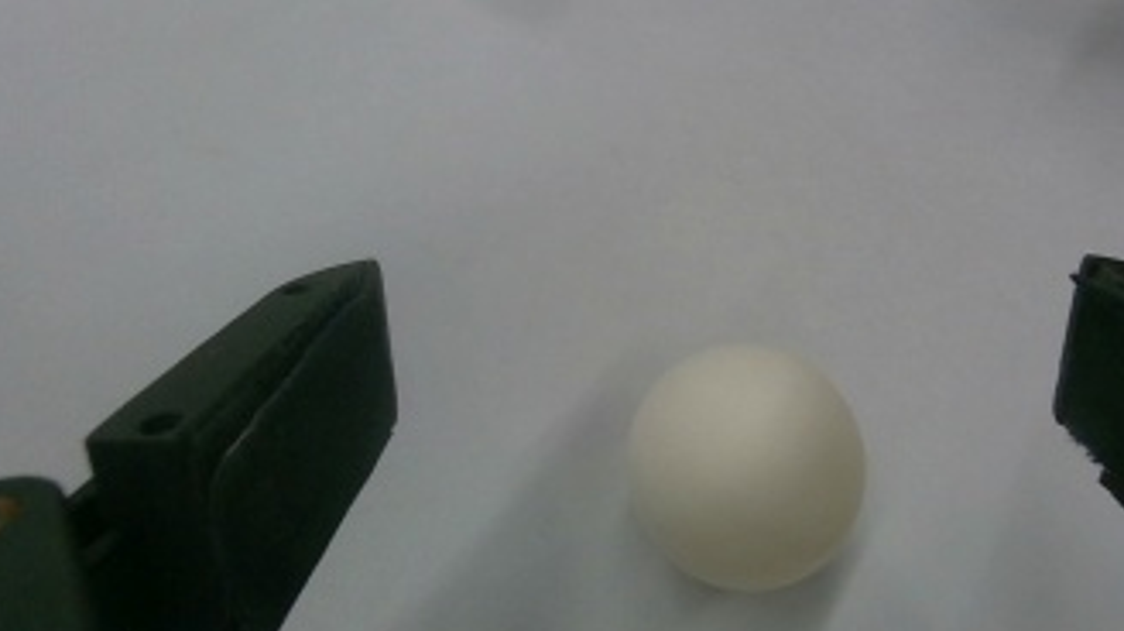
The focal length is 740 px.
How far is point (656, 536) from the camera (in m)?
0.119
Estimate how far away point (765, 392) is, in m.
0.115
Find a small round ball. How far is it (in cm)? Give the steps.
Position in the image: (741, 464)
Opposite edges: (747, 344), (747, 591)
Size in the image = 591 - 344 = 247 px
Real size ≈ 3.8 cm
Distance from the camera = focal length * real size / size in the image = 740 * 3.8 / 247 = 11.4 cm
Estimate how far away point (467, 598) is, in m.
0.124
